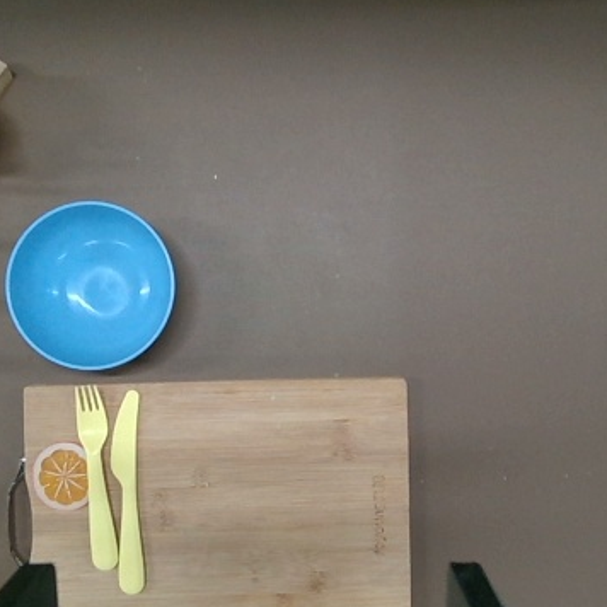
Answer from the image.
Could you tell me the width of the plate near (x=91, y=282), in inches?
5 in
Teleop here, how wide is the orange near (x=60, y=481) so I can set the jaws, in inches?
2 in
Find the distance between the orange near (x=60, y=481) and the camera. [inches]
22 in
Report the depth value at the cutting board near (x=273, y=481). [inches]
22 in
